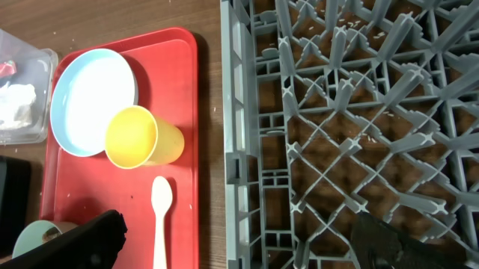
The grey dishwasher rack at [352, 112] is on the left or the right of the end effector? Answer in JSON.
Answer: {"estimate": "right"}
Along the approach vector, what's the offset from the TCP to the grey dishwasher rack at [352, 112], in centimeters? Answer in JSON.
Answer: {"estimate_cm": 20.0}
